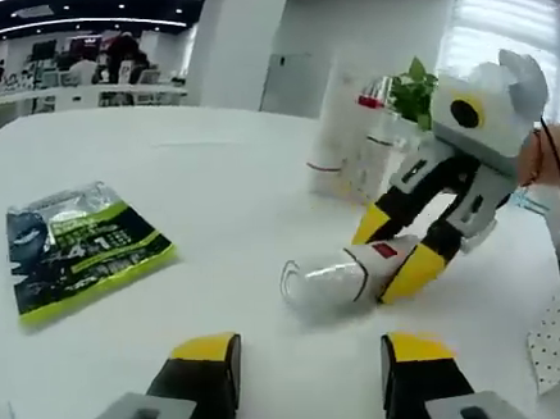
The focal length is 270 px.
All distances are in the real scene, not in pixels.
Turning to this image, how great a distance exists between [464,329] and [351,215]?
175 mm

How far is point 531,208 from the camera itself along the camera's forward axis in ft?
2.159

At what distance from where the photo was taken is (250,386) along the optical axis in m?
0.102

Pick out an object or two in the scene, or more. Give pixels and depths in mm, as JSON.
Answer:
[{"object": "plant", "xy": [413, 91], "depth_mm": 828}, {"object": "red-capped bottle", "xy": [369, 136], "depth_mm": 311}, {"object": "big white table", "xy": [205, 182], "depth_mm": 303}, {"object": "tall tube", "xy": [335, 115], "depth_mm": 294}, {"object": "green sachet", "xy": [83, 245], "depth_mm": 152}]

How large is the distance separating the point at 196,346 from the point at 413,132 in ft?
3.225

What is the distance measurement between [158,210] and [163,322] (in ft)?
0.411

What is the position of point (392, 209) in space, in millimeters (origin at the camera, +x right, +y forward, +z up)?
(85, 192, 0)

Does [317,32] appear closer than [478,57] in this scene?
No

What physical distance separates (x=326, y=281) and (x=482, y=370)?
0.397 ft

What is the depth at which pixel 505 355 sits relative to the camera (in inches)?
4.70

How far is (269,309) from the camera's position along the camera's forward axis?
0.149 m

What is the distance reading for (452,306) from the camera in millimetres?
169

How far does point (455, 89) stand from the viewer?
142mm

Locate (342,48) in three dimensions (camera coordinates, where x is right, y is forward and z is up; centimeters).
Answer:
(67.3, 262.9, 184.1)

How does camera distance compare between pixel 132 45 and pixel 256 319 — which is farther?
pixel 132 45

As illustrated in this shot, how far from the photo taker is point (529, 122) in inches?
4.61

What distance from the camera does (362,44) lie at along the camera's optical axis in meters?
2.432

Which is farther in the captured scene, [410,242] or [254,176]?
[254,176]
